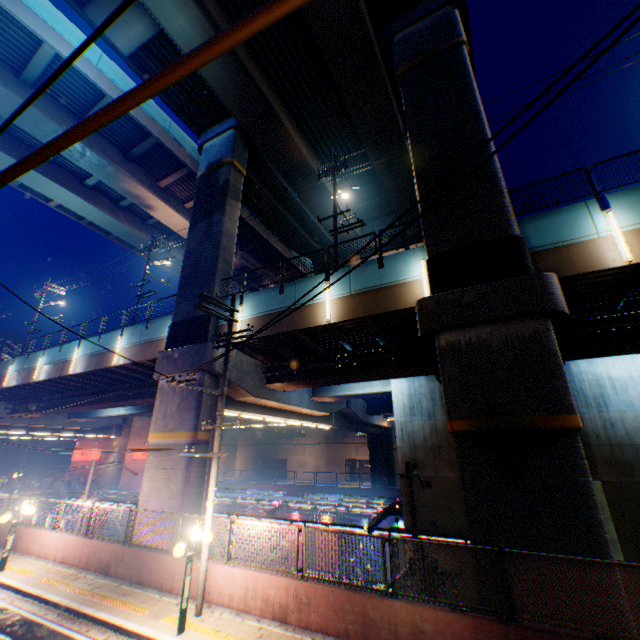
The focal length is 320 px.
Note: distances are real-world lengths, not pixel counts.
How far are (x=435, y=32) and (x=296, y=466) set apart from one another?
57955 millimetres

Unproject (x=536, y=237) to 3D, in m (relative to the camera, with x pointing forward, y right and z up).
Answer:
(10.94, 7.40, 2.82)

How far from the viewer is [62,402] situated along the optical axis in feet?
92.7

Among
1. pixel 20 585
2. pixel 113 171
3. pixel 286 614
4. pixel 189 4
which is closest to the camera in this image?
pixel 286 614

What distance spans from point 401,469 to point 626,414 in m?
11.1

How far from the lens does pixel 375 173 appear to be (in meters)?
26.8

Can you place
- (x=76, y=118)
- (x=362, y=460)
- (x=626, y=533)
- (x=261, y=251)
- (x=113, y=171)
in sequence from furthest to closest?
(x=362, y=460) > (x=261, y=251) > (x=113, y=171) > (x=76, y=118) > (x=626, y=533)

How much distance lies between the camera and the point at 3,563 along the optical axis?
12.4 metres

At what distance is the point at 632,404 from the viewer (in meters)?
14.9

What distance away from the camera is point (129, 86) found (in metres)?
21.0

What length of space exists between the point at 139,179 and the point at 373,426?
1311 inches

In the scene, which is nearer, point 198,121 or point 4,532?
point 4,532

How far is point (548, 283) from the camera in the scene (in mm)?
9617

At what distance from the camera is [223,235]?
18.8 meters

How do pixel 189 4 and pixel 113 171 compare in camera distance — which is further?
pixel 113 171

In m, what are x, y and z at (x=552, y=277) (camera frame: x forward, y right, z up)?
(9.72, 7.06, 1.29)

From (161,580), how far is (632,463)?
19.7 meters

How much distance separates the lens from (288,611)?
848 centimetres

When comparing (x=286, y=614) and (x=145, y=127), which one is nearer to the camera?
(x=286, y=614)

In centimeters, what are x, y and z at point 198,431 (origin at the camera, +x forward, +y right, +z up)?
(1445, -549, -504)

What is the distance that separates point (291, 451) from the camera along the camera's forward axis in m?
58.2

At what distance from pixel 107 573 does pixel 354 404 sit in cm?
2118

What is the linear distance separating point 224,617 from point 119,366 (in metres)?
17.3
